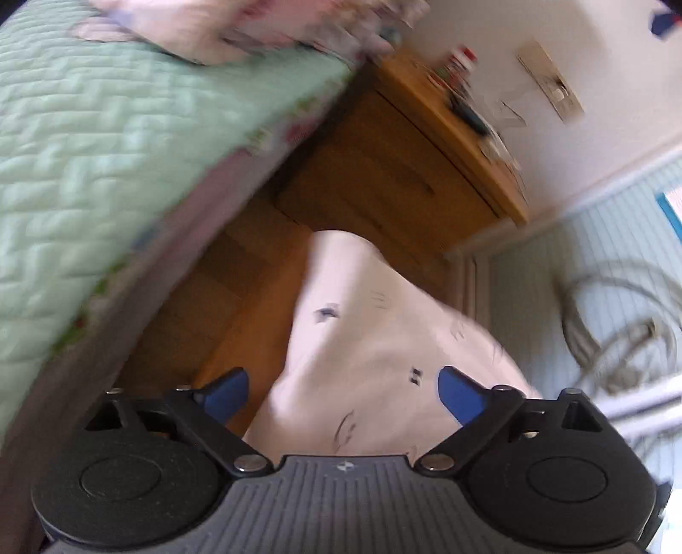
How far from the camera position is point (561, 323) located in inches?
30.33

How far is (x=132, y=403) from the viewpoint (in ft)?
0.261

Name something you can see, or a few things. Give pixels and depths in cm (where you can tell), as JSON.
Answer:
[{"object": "bed", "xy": [85, 171], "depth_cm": 9.5}, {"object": "wooden floor", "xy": [239, 307]}, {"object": "cream shorts", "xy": [375, 341]}]

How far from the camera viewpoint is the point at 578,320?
71.9 centimetres

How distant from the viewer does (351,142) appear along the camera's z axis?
61.8 cm

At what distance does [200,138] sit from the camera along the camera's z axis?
157 mm

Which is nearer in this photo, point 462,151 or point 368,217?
point 462,151

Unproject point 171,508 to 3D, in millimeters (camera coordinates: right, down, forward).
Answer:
(-32, 40, 43)

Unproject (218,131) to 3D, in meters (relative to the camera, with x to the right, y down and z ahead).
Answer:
(-0.079, -0.102, 0.170)

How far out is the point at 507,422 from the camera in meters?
0.075

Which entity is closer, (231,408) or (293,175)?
(231,408)

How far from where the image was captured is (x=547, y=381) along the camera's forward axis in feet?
2.369

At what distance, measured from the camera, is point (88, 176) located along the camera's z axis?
9.6 cm

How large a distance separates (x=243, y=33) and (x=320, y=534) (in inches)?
11.06

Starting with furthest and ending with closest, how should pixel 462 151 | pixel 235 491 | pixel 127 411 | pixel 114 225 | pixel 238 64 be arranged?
pixel 462 151 → pixel 238 64 → pixel 114 225 → pixel 127 411 → pixel 235 491

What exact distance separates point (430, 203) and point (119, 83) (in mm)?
651

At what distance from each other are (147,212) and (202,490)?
0.433ft

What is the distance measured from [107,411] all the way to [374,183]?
2.248 feet
